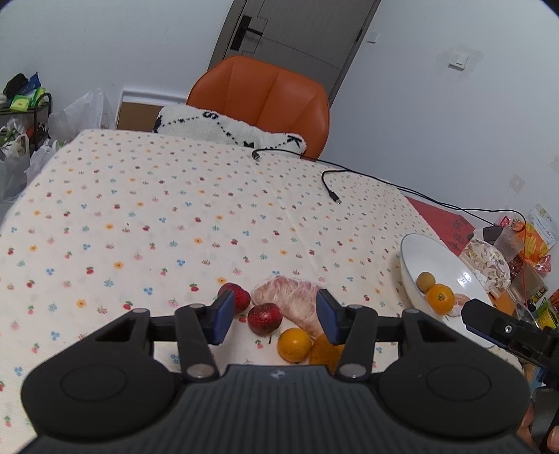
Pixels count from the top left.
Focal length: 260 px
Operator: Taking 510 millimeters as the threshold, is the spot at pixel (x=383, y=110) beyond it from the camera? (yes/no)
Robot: Yes
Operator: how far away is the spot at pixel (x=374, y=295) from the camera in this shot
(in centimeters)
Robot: 27.0 centimeters
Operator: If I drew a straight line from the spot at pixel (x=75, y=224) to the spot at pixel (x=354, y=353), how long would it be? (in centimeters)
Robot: 24.6 centimeters
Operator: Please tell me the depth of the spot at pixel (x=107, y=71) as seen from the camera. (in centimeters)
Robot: 103.9 centimeters
